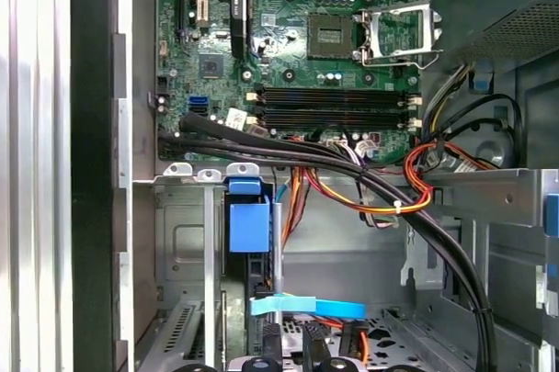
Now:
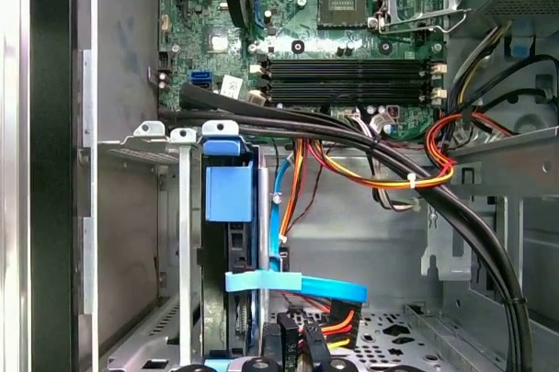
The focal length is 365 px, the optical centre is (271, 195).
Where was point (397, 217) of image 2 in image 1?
[376, 231]
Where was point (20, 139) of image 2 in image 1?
[11, 156]
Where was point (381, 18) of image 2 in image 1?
[364, 52]
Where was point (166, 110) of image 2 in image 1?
[167, 134]
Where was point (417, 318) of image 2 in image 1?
[396, 322]
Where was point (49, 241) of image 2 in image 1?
[89, 275]
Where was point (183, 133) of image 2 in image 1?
[209, 174]
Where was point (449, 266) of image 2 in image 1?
[424, 277]
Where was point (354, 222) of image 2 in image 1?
[338, 236]
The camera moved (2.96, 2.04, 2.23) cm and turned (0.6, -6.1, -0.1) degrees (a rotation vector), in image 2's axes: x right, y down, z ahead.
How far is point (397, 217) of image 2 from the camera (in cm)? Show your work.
In image 1: (376, 231)
Lens distortion: small
With the camera's turn undone = (376, 231) rotated by (-0.6, 6.1, 0.1) degrees = (420, 237)
Shift in x = 420 - 397 = 23 px
Pixels from centre = 420 - 271 = 149 px
Depth = (focal length × move right - pixels from centre × move ahead) / shift = (365 × 2.96 - 149 × 2.23) / 23 = (1080.4 - 332.27) / 23 = 748.13 / 23 = 32.5 cm
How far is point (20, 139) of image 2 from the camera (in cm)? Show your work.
In image 1: (11, 156)
Lens distortion: small
With the camera's turn undone = (11, 156) rotated by (-0.6, 6.1, 0.1) degrees = (66, 162)
Shift in x = 66 - 20 = 46 px
Pixels from centre = 66 - 271 = -205 px
Depth = (focal length × move right - pixels from centre × move ahead) / shift = (365 × 2.96 - (-205) × 2.23) / 46 = (1080.4 - (-457.15)) / 46 = 1537.55 / 46 = 33.4 cm
